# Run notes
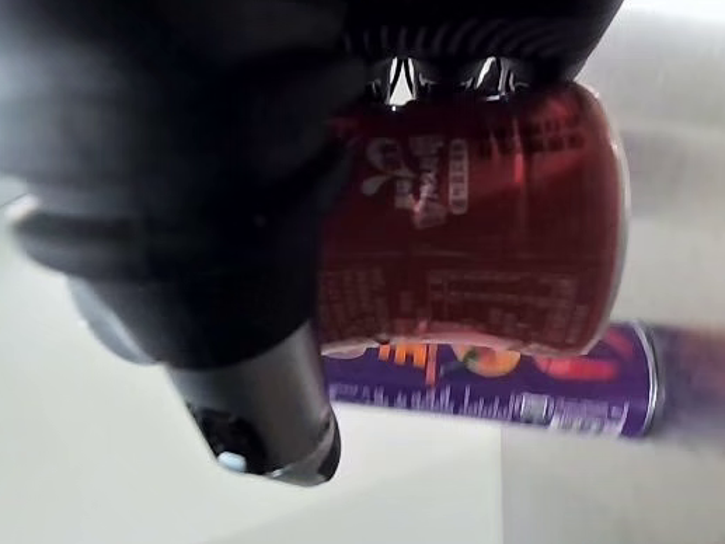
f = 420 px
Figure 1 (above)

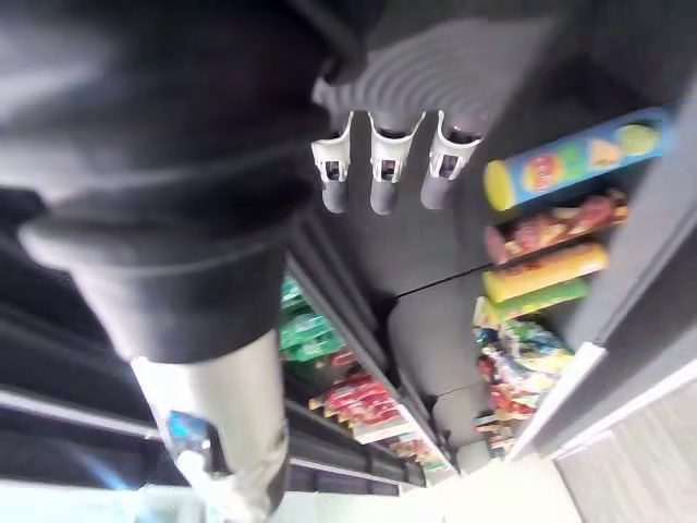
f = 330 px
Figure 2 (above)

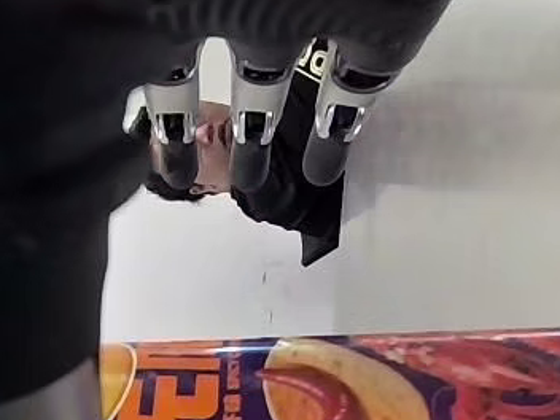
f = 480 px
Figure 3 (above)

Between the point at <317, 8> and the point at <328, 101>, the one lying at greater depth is the point at <328, 101>.
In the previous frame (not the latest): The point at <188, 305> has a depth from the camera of 6.6 centimeters.
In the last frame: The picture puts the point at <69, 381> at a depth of 6.0 centimeters.
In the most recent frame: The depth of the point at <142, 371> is 10.9 centimeters.
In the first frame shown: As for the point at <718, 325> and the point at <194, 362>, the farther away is the point at <718, 325>.
